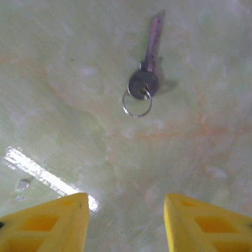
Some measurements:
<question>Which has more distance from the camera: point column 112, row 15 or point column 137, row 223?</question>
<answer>point column 137, row 223</answer>
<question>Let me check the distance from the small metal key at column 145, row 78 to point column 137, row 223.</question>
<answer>roughly 0.115 m</answer>
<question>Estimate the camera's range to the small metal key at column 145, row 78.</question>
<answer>roughly 0.117 m</answer>
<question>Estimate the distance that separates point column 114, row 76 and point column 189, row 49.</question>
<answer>roughly 0.048 m</answer>
